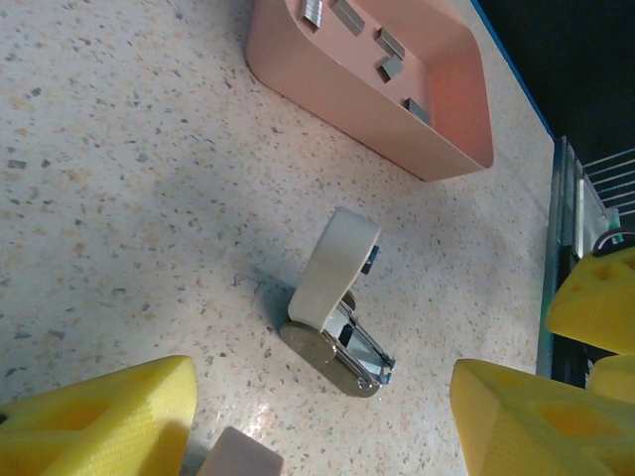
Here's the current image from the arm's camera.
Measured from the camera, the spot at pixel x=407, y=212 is 0.259 m away.
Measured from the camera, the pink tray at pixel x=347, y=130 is 0.229 m away.
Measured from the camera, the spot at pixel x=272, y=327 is 0.170 m away.
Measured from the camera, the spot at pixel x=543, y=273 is 0.386 m away.
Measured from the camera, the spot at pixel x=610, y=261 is 0.163 m away.
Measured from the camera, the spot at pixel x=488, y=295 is 0.303 m away.
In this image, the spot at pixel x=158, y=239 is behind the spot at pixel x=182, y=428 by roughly 0.062 m.
